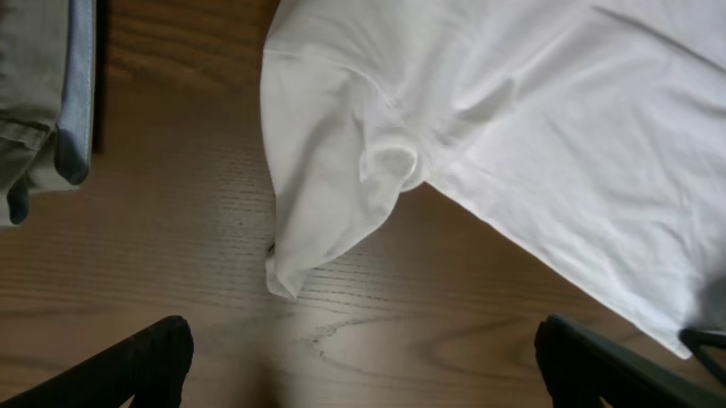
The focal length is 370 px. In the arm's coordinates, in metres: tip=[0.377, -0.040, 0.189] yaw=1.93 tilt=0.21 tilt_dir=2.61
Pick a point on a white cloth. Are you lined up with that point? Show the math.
White cloth: at (535, 103)
Where the gripper would land: (322, 166)
Error right in the picture ≈ 0.168 m
Error up in the picture ≈ 0.047 m
Picture right, in the arm's axes = (cos(yaw), sin(yaw)) = (cos(1.93), sin(1.93)) = (-0.352, 0.936)
Picture up, in the arm's axes = (-sin(yaw), cos(yaw)) = (-0.936, -0.352)
Move = error right × picture right + error up × picture up = 0.168 × (-0.352, 0.936) + 0.047 × (-0.936, -0.352) = (-0.103, 0.141) m
New position = tip + move = (0.377, -0.040) + (-0.103, 0.141) = (0.274, 0.101) m
Length of the move = √((-0.103)² + 0.141²) = 0.175 m
Lined up (within 0.02 m)? 0.175 ≥ 0.02, so no
